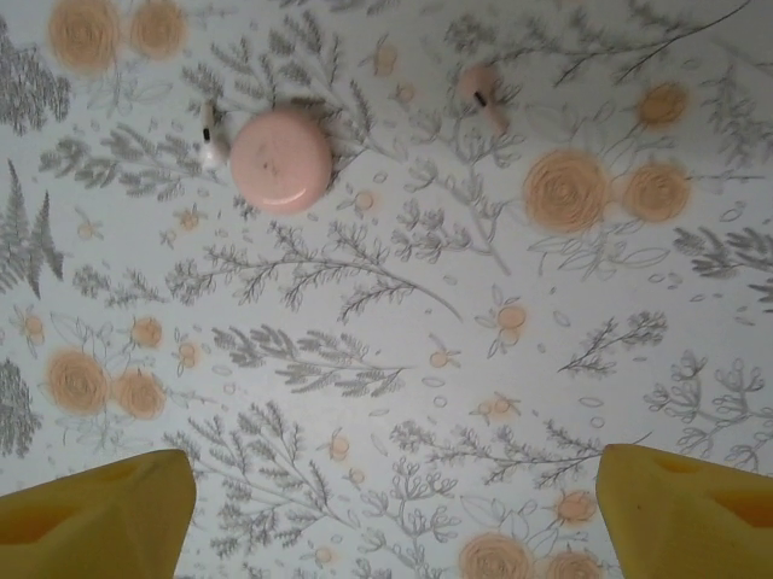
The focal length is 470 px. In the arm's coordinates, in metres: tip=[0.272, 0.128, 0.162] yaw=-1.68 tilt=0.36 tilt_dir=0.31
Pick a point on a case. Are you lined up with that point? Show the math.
Case: at (280, 161)
Spot straight below the gripper: (436, 326)
Error right in the image ≈ -0.070 m
Error up in the image ≈ 0.083 m
Image right, in the arm's axes = (cos(yaw), sin(yaw)) = (cos(-1.68), sin(-1.68)) = (-0.109, -0.994)
Image up, in the arm's axes = (-sin(yaw), cos(yaw)) = (0.994, -0.109)
Move = error right × image right + error up × image up = -0.070 × (-0.109, -0.994) + 0.083 × (0.994, -0.109) = (0.090, 0.061) m
Goal = tip + move = (0.272, 0.128) + (0.090, 0.061) = (0.362, 0.189) m
Distance to move = √(0.090² + 0.061²) = 0.109 m
Lined up (within 0.02 m)? 0.109 ≥ 0.02, so no
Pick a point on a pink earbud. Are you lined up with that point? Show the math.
Pink earbud: at (483, 89)
Spot straight below the gripper: (436, 326)
Error right in the image ≈ 0.024 m
Error up in the image ≈ 0.114 m
Image right, in the arm's axes = (cos(yaw), sin(yaw)) = (cos(-1.68), sin(-1.68)) = (-0.109, -0.994)
Image up, in the arm's axes = (-sin(yaw), cos(yaw)) = (0.994, -0.109)
Move = error right × image right + error up × image up = 0.024 × (-0.109, -0.994) + 0.114 × (0.994, -0.109) = (0.111, -0.036) m
Goal = tip + move = (0.272, 0.128) + (0.111, -0.036) = (0.383, 0.092) m
Distance to move = √(0.111² + (-0.036)²) = 0.117 m
Lined up (within 0.02 m)? 0.117 ≥ 0.02, so no
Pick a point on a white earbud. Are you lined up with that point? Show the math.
White earbud: at (214, 135)
Spot straight below the gripper: (436, 326)
Error right in the image ≈ -0.108 m
Error up in the image ≈ 0.099 m
Image right, in the arm's axes = (cos(yaw), sin(yaw)) = (cos(-1.68), sin(-1.68)) = (-0.109, -0.994)
Image up, in the arm's axes = (-sin(yaw), cos(yaw)) = (0.994, -0.109)
Move = error right × image right + error up × image up = -0.108 × (-0.109, -0.994) + 0.099 × (0.994, -0.109) = (0.110, 0.097) m
Goal = tip + move = (0.272, 0.128) + (0.110, 0.097) = (0.382, 0.225) m
Distance to move = √(0.110² + 0.097²) = 0.147 m
Lined up (within 0.02 m)? 0.147 ≥ 0.02, so no
